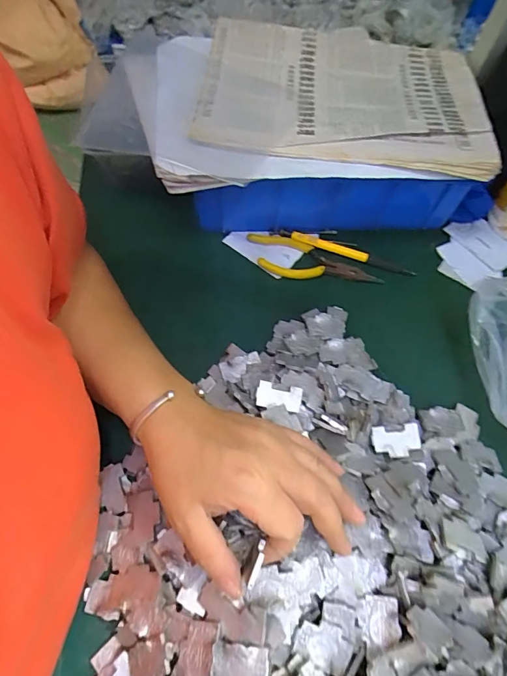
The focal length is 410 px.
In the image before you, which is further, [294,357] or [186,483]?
[294,357]

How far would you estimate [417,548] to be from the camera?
0.281 m

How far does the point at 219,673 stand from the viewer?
9.38 inches

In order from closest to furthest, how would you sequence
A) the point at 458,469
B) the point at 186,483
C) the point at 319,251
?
the point at 186,483, the point at 458,469, the point at 319,251

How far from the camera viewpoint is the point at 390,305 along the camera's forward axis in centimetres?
42.3

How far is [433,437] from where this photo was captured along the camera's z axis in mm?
337

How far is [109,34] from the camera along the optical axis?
1.962m

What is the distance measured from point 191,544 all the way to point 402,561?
0.142 m

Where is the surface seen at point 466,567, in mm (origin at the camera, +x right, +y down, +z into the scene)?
(145, 156, 278)

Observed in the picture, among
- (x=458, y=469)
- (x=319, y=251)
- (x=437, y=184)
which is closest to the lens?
(x=458, y=469)

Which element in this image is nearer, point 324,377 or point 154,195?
point 324,377

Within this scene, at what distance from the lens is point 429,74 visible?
1.427 feet

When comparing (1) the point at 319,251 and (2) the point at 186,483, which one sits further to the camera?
(1) the point at 319,251

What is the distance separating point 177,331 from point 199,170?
6.21 inches

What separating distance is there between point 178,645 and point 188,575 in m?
0.037

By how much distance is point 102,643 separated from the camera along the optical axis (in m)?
0.272

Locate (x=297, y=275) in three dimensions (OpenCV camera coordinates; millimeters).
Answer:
(45, -64, 419)

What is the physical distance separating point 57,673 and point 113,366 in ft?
0.657

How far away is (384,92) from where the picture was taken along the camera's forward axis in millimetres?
429

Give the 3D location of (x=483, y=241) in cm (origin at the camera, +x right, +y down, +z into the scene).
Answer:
(25.5, -10.6, 45.3)

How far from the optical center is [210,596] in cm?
25.4

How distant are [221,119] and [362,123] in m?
0.135

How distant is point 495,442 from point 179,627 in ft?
0.931
